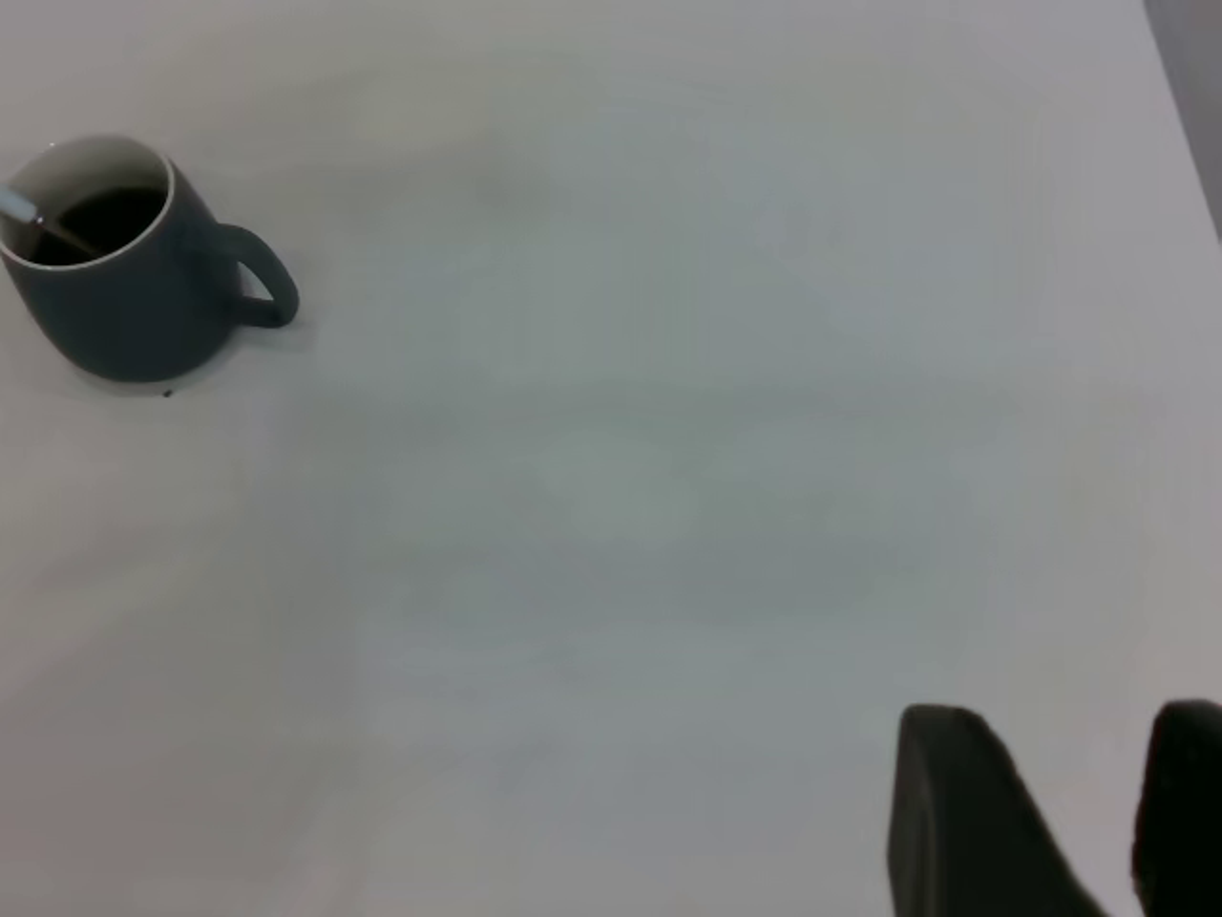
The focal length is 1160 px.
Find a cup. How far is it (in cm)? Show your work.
Location: (125, 297)
Edges: (37, 323), (207, 210)
Size in pixels = sqrt((207 - 37)**2 + (323 - 210)**2) = 204 px
Real size ~ 9.4 cm
Distance = focal length * real size / size in pixels = 1160 * 9.4 / 204 = 53.5 cm
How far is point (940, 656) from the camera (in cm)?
48.8
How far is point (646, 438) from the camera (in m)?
0.544
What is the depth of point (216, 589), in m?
0.509
